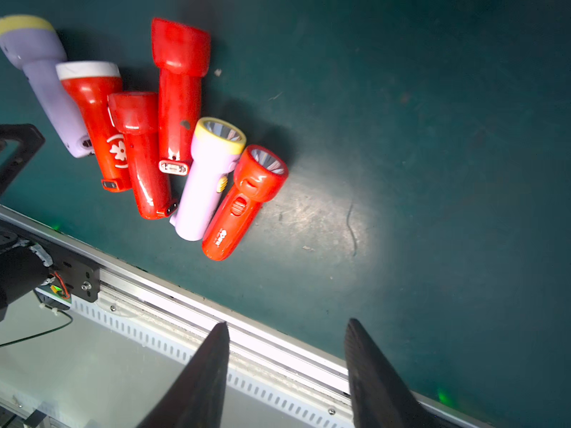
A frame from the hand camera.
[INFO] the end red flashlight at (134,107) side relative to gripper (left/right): left
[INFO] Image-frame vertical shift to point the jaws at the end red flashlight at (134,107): up
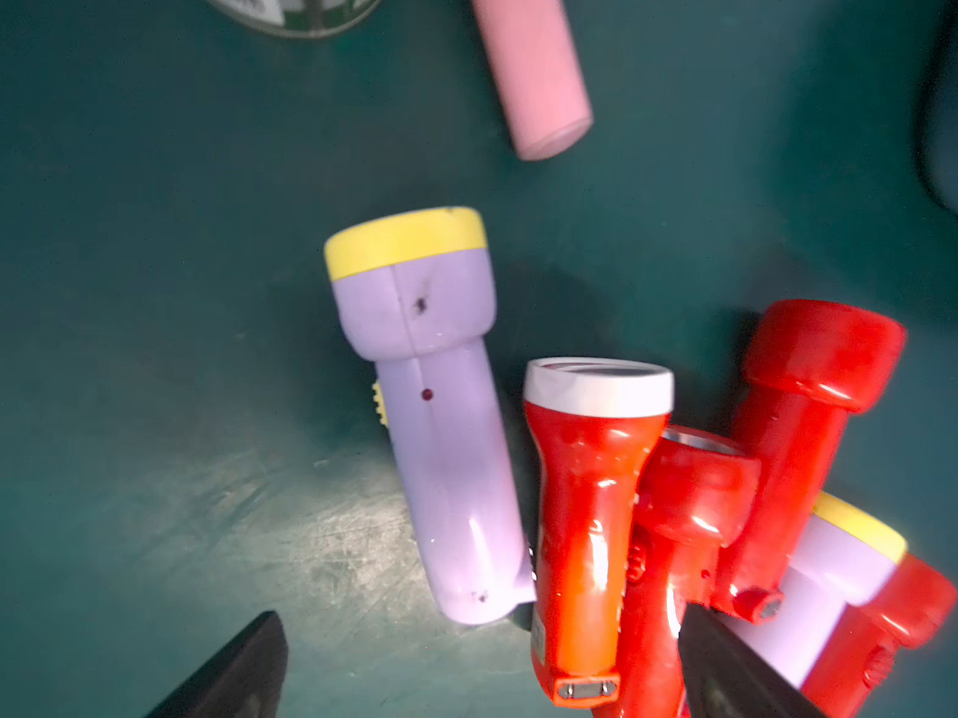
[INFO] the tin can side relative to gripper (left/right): left
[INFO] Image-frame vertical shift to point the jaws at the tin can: up
